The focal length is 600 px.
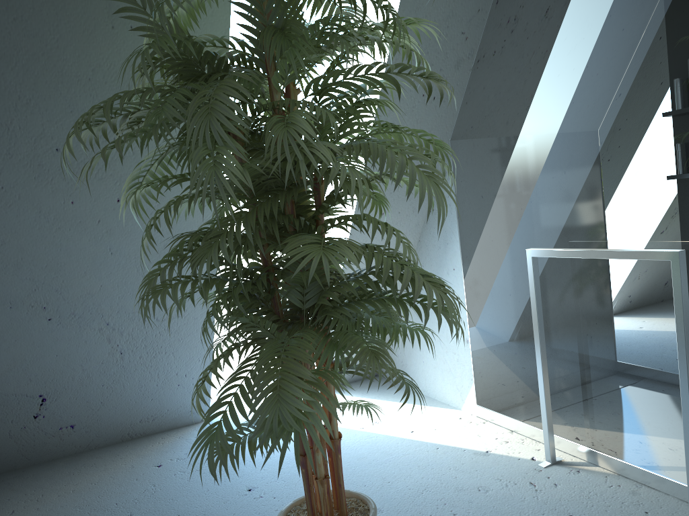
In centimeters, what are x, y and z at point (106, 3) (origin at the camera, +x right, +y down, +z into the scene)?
(-74, -80, 186)

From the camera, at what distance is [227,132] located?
4.64 feet

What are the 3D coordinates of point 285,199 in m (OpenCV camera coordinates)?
(-0.15, -0.15, 1.55)

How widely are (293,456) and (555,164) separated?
1.70 metres

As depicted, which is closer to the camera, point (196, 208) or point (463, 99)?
point (196, 208)

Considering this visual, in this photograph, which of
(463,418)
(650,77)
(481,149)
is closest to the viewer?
(650,77)

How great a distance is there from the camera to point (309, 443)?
168cm

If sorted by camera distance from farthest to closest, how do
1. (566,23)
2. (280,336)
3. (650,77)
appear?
(566,23)
(650,77)
(280,336)

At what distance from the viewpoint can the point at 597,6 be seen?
2.02 metres

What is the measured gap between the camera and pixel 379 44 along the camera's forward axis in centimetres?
156

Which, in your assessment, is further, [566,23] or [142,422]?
[142,422]

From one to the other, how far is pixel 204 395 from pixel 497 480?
1.66m

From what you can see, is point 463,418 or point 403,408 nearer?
point 463,418

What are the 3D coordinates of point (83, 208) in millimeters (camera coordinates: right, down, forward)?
(-987, -187, 2260)

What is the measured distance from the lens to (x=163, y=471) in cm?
273

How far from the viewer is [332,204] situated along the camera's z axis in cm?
146

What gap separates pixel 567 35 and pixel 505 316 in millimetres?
1189

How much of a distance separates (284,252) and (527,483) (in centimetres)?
156

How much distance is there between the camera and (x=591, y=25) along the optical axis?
2055 millimetres

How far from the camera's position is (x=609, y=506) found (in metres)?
2.01

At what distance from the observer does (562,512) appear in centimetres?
201

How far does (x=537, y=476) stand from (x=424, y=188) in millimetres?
1547

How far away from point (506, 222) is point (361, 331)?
128 centimetres
